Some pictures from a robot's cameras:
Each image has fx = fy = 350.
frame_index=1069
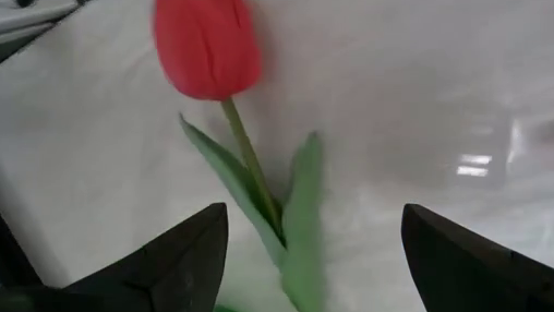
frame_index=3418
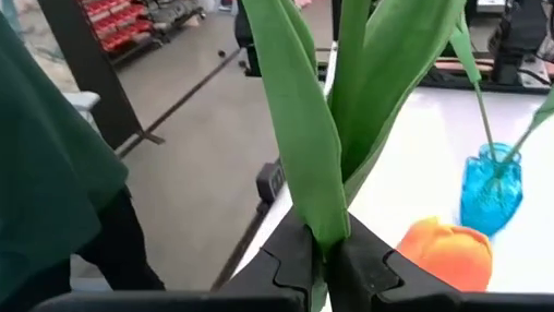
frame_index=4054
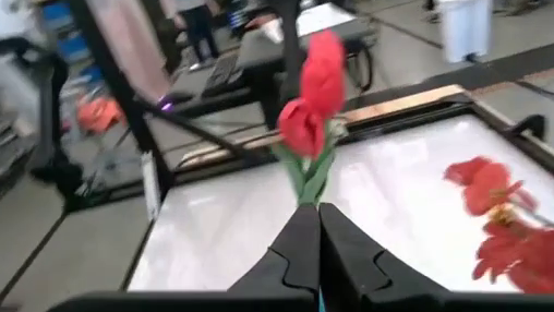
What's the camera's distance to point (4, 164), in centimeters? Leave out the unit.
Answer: 389.3
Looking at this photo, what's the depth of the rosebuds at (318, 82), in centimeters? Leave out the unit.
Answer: 24.9
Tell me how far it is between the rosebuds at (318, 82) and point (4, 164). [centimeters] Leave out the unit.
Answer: 474.6
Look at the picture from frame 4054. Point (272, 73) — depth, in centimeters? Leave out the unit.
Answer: 117.9
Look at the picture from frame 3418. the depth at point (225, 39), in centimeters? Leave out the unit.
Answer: 411.7
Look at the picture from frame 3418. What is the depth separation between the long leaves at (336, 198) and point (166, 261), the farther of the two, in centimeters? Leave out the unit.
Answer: 158.9
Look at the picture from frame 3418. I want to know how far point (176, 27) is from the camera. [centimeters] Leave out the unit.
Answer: 456.7
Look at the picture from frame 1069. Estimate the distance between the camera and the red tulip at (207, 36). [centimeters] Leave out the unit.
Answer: 12.2
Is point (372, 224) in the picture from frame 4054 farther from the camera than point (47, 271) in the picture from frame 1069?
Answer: yes
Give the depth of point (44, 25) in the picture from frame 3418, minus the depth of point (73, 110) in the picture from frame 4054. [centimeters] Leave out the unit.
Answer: -124.3
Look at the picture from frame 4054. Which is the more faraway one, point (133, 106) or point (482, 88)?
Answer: point (482, 88)
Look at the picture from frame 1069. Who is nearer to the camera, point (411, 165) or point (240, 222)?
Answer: point (411, 165)
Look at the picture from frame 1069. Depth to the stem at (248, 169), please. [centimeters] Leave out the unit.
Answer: 15.3
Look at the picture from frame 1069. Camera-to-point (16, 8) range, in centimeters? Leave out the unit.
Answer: 15.0
